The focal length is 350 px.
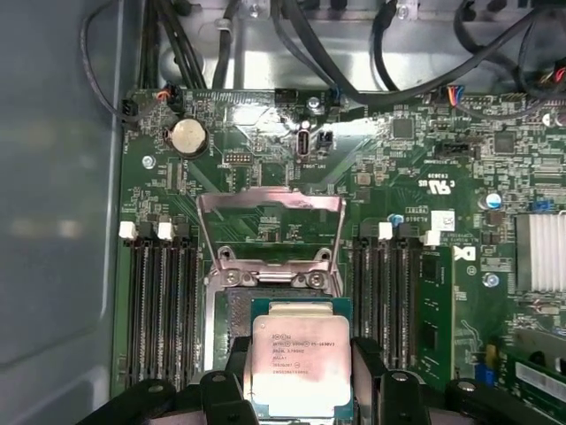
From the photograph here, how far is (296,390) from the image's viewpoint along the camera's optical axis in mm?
153

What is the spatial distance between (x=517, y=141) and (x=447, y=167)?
1.73 inches

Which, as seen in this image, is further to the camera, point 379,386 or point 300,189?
point 300,189

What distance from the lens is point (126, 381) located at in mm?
192

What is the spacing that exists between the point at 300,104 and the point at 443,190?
0.314 feet

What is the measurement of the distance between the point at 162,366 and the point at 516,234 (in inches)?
8.31

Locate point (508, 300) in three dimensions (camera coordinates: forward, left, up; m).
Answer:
(0.193, -0.127, -0.047)

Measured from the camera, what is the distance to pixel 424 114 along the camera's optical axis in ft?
0.662

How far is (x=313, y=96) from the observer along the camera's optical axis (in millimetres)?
204

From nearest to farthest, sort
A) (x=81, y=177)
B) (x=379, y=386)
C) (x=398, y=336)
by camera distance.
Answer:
(x=379, y=386), (x=81, y=177), (x=398, y=336)

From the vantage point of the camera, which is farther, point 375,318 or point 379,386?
point 375,318

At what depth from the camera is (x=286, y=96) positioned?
0.201 meters

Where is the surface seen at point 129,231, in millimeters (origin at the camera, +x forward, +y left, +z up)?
(183, 79, -8)

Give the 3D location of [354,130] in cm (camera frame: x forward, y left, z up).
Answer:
(20.2, -4.2, 4.9)

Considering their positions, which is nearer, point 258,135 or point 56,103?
point 56,103

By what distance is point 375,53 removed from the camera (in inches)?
8.41

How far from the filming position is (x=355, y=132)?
202 mm

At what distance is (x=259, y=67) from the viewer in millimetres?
220

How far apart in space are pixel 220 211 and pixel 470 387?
5.62 inches

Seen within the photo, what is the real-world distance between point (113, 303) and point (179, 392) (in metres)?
0.108

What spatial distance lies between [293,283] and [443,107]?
133 millimetres

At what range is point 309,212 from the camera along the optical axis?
0.199 m

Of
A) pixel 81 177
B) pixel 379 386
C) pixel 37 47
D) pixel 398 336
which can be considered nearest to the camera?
pixel 379 386
